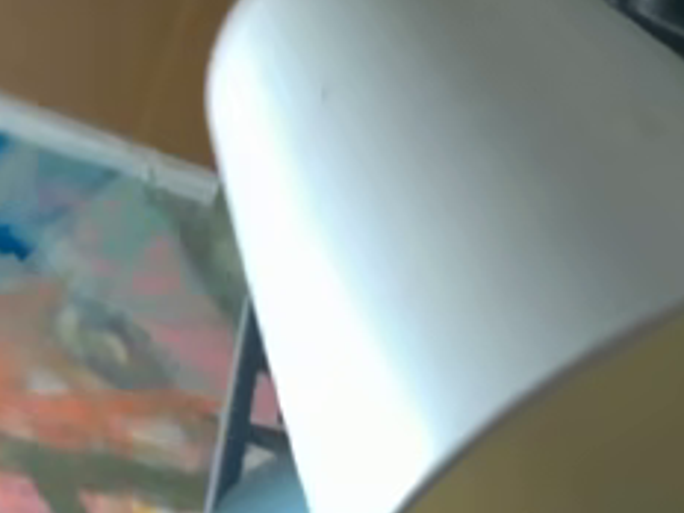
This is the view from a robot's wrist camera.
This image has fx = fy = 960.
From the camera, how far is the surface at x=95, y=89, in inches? Roughly 30.5in.
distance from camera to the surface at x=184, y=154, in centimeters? I'd say 81.1cm.
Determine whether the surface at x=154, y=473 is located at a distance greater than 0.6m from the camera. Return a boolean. true
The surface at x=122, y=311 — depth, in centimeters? The surface at x=122, y=311 sits about 94.9cm away.
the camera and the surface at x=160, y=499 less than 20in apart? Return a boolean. false
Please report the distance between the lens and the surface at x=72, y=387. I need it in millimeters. About 1031mm.
